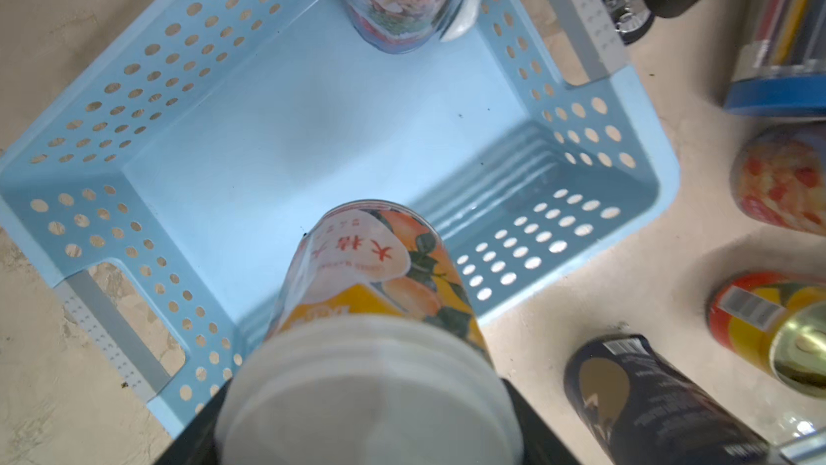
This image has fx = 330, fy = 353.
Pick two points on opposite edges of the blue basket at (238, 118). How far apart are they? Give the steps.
True size ≈ 30.1 cm
Edges: (44, 279), (599, 0)
Size in pixels = sqrt((599 - 44)^2 + (279 - 0)^2) = 621 px
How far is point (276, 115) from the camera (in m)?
0.236
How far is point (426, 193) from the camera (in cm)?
24.2
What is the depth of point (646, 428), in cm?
18.3
